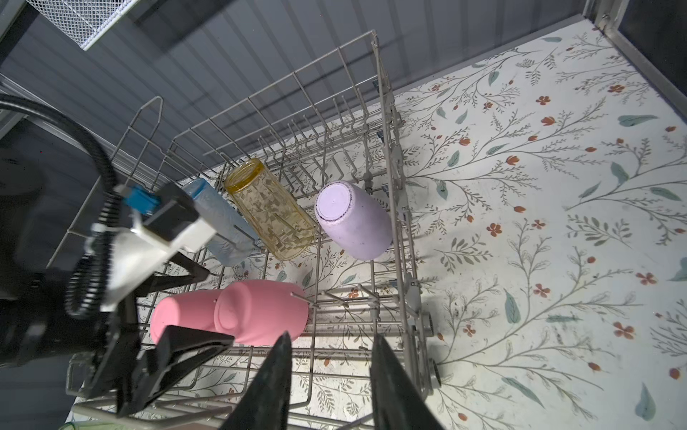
The straight-line distance between the gripper tips and the lavender cup at (x=351, y=217) is 167 mm.
